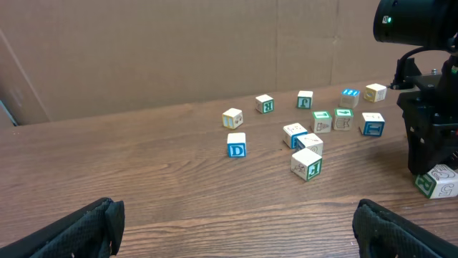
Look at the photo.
Input: If an outpainting tool extended the scene outward past the letter cube located at <305, 160>, away from the blue-faced cube located at <236, 138>, which border would grow, left or right?
Output: Right
Input: Which answer, left or right, is the mistaken side of the gripper where the letter cube located at <305, 160> sits in the camera view?
Output: Left
